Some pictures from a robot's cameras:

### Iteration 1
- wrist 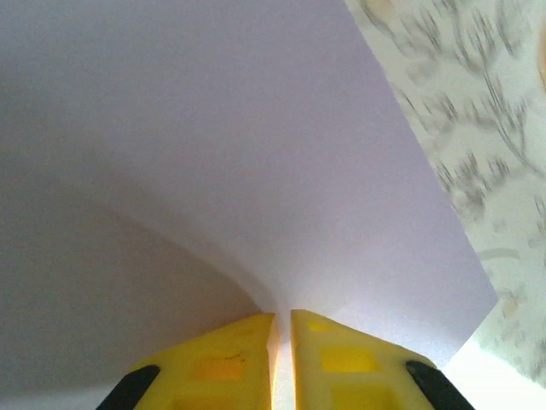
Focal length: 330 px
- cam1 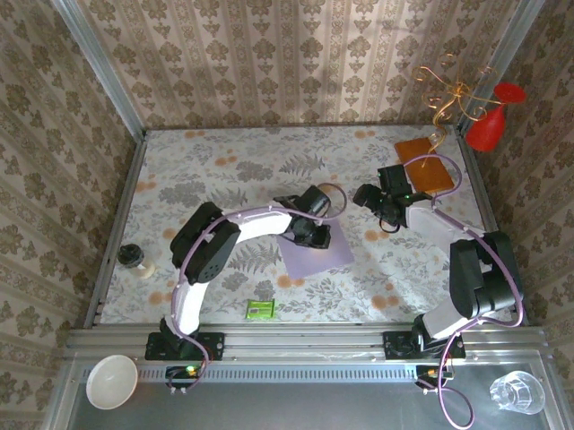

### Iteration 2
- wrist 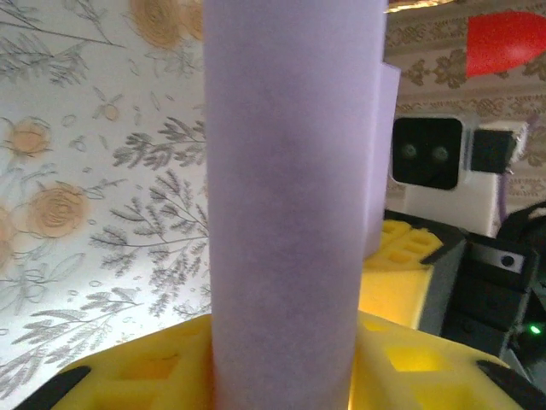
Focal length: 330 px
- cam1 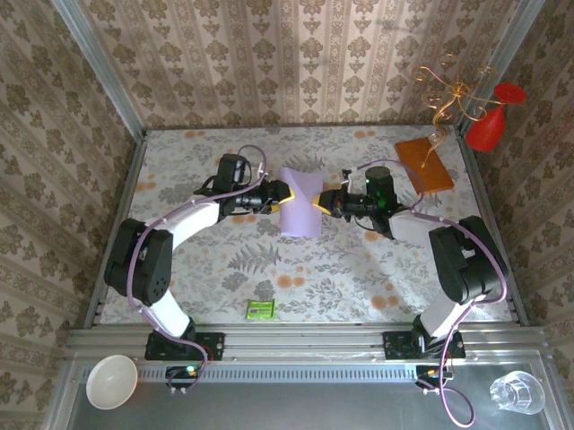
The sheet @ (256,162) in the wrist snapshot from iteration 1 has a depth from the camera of 87 mm.
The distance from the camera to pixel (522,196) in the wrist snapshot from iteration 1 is 126 mm.
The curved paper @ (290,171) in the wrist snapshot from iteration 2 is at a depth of 50 mm.
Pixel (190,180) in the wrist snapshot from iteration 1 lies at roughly 81 mm from the camera.
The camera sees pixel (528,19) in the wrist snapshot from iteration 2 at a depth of 537 mm.
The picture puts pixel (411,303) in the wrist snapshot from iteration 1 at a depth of 121 mm.
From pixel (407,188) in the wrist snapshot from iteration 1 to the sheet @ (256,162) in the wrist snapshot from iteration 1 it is 53 mm.
